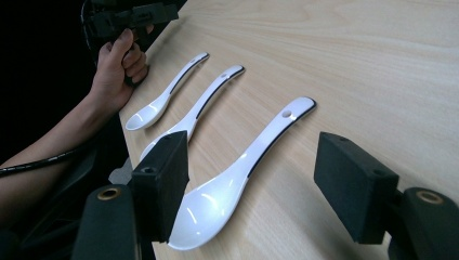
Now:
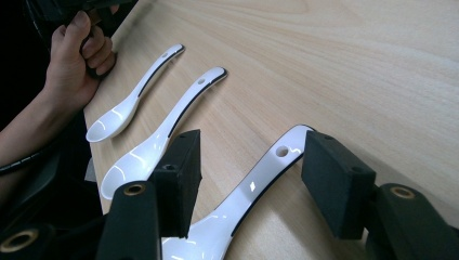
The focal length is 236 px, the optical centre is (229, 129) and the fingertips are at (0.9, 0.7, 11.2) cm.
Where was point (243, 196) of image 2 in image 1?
[254, 151]
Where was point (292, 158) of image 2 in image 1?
[294, 118]
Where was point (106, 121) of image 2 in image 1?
[143, 114]
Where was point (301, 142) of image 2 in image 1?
[302, 107]
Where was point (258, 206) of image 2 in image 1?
[267, 159]
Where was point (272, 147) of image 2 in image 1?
[278, 113]
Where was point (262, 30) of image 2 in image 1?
[272, 36]
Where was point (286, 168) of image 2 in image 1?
[289, 125]
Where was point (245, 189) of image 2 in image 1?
[256, 145]
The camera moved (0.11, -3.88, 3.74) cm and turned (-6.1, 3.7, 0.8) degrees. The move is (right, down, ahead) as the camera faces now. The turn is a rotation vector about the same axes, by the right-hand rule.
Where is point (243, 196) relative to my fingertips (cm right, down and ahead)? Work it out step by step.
In image 1: (254, 151)
Lens distortion: small
With the camera's turn undone = (254, 151) rotated by (6.1, -3.7, -0.8) degrees = (239, 126)
Parallax in y = 126 - 196 = -70 px
Pixels from centre = 126 - 129 = -3 px
Depth = (focal length × move down - pixels from centre × move ahead) / parallax = (236 × (-3.88) - (-3) × 3.74) / (-70) = (-915.68 - (-11.22)) / (-70) = -904.46 / (-70) = 12.9 cm
Right of the camera = (x - centre x) × depth / focal length = (243 - 229) × 12.9 / 236 = 0.8 cm
Down from the camera = (y - centre y) × depth / focal length = (196 - 129) × 12.9 / 236 = 3.7 cm
Offset = (right, down, depth) - fingertips = (0.8, 3.7, 12.9) - (0.9, 0.7, 11.2) = (-0.1, 3.0, 1.7) cm
Is that point where the fingertips would close? no
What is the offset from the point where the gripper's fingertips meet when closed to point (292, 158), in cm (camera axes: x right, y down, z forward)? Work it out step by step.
In image 1: (294, 118)
Lens distortion: small
With the camera's turn undone = (294, 118) rotated by (6.1, -3.7, -0.8) degrees = (278, 92)
Parallax in y = 92 - 158 = -66 px
Pixels from centre = 92 - 129 = -37 px
Depth = (focal length × move down - pixels from centre × move ahead) / parallax = (236 × (-3.88) - (-37) × 3.74) / (-66) = (-915.68 - (-138.38)) / (-66) = -777.3 / (-66) = 11.8 cm
Right of the camera = (x - centre x) × depth / focal length = (292 - 229) × 11.8 / 236 = 3.2 cm
Down from the camera = (y - centre y) × depth / focal length = (158 - 129) × 11.8 / 236 = 1.5 cm
Offset = (right, down, depth) - fingertips = (3.2, 1.5, 11.8) - (0.9, 0.7, 11.2) = (2.3, 0.8, 0.6) cm
Is that point where the fingertips would close? maybe
